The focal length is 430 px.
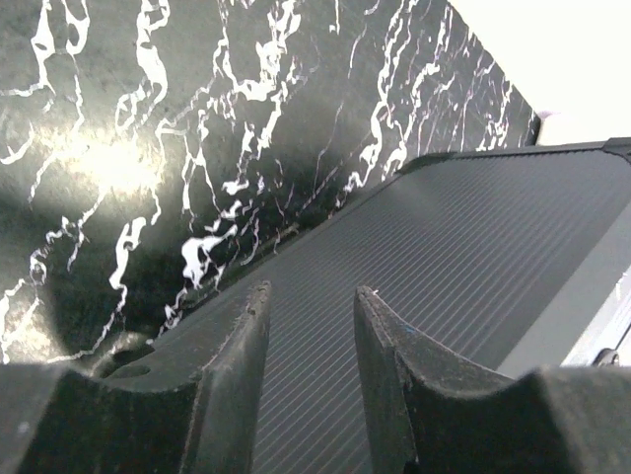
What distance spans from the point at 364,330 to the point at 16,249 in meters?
0.241

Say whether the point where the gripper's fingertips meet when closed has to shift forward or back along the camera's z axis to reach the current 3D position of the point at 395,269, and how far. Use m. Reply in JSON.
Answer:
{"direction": "forward", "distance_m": 0.084}

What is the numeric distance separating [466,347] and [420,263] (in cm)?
6.9

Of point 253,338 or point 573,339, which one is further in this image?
point 573,339

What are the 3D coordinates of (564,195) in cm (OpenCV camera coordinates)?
(13.5, -2.3, 22.8)

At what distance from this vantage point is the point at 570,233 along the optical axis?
19.6cm

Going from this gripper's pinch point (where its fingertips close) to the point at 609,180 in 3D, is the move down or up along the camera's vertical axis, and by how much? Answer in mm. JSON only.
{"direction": "up", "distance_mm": 49}

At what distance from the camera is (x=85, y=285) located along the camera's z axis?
285mm

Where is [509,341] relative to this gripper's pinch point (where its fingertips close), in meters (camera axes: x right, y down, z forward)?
(0.074, 0.020, 0.009)

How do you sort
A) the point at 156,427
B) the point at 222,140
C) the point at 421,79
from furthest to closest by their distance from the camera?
the point at 421,79, the point at 222,140, the point at 156,427

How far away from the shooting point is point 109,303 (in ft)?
0.975

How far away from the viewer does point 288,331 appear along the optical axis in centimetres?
22.1

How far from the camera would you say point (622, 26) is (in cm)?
42.8

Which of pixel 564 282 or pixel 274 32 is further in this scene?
pixel 274 32

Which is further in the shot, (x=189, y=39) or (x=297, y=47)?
(x=297, y=47)

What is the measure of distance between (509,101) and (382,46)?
0.830 feet

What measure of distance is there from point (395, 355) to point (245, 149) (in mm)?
285

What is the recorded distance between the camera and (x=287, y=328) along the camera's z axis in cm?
22.4

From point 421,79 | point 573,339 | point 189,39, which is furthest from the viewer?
point 421,79

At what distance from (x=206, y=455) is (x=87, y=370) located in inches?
10.90

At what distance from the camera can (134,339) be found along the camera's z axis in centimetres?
31.3

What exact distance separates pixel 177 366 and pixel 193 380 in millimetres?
12

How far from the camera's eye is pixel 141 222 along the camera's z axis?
0.301m

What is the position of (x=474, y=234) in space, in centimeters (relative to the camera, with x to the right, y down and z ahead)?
(8.7, -0.1, 23.1)

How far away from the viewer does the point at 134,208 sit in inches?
11.69

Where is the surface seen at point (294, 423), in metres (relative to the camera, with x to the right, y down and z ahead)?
(-0.008, 0.073, 0.166)

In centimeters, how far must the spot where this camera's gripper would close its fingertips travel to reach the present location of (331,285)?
9.9
